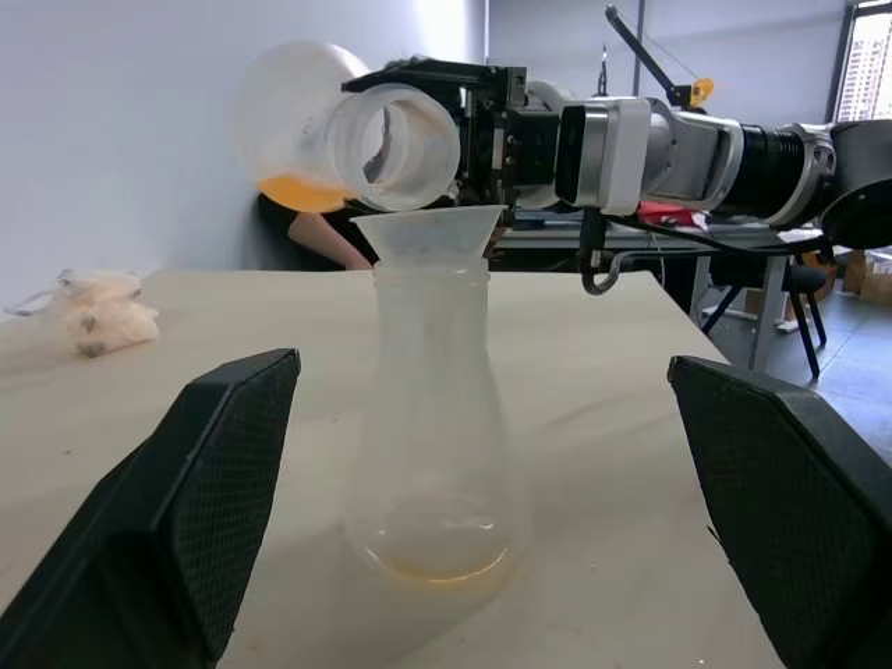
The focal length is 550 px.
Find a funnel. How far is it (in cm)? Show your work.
Location: (428, 236)
Edges: (367, 242), (491, 230)
Apparent size = sqrt((491 - 367)^2 + (242 - 230)^2) = 125 px
Actual size: about 4.4 cm
Distance from the camera = focal length * actual size / apparent size = 550 * 4.4 / 125 = 19.4 cm
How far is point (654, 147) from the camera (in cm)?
27.4
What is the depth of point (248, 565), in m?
0.077
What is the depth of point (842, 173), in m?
0.299
